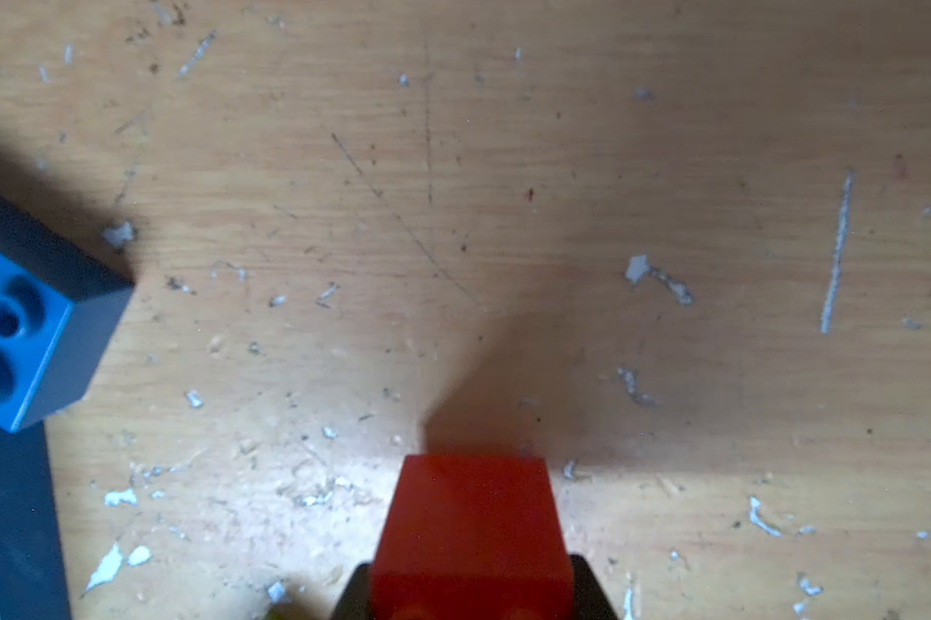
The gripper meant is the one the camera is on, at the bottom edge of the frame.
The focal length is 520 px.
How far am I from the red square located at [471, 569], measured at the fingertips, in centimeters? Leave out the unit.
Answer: 2.4
